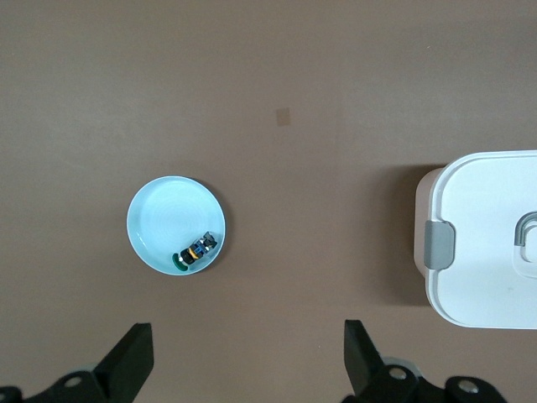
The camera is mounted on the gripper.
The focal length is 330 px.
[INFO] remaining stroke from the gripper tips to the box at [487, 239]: 25.5 cm
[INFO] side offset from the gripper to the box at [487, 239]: Right by 29.0 cm
